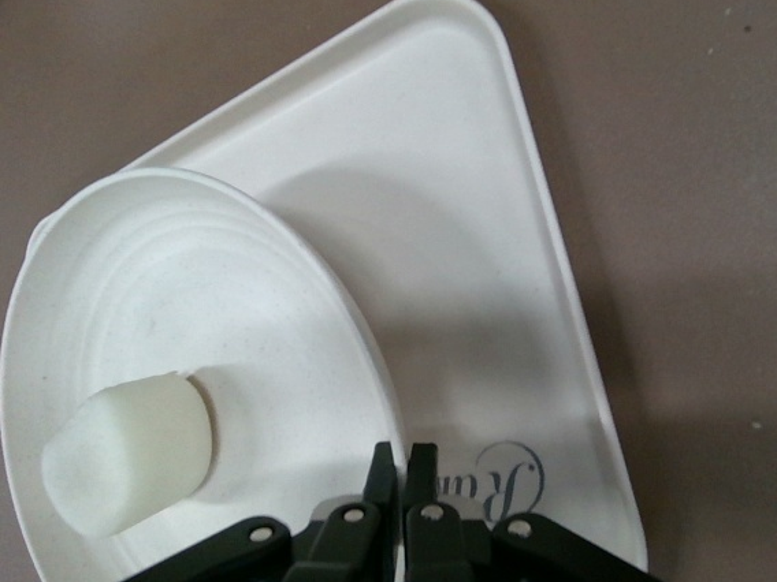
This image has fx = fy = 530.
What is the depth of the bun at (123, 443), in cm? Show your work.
Physical size ~ 4.5 cm
Endpoints: (98, 392), (158, 512)
Size in the image = sqrt((158 - 98)**2 + (512 - 392)**2) = 134 px
Distance from the camera = focal length * physical size / size in the image = 530 * 4.5 / 134 = 17.8 cm
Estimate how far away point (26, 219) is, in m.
0.325
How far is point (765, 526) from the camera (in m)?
0.149
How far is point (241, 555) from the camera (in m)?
0.102
